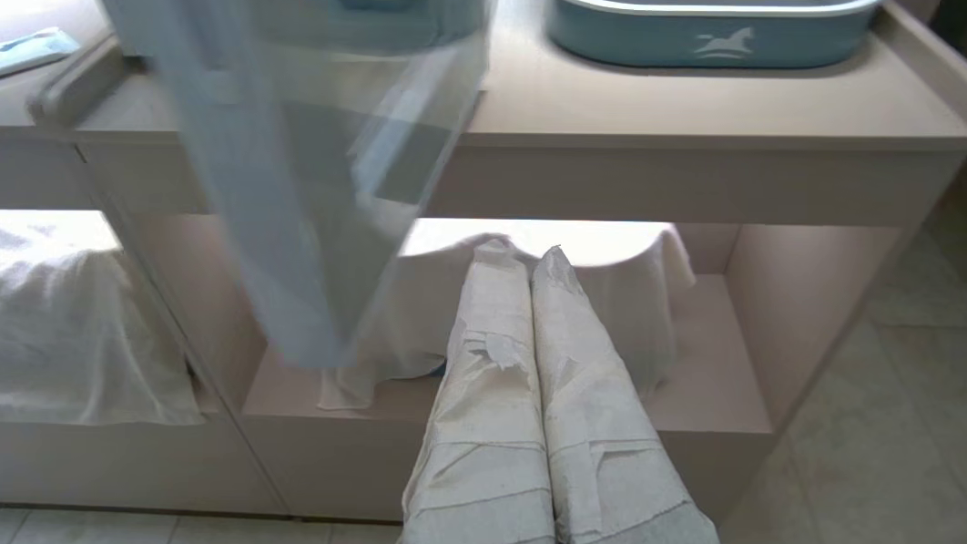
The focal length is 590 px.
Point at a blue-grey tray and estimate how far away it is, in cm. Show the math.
Pixel: (709, 29)
Edges: (546, 28), (869, 28)
Apparent size = 869 - 546 = 323 px
True size ~ 32.6 cm
Depth = focal length * true size / apparent size = 590 * 32.6 / 323 = 59.5 cm
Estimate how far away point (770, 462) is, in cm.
129.0
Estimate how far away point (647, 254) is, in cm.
79.7
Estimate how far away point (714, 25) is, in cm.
57.7
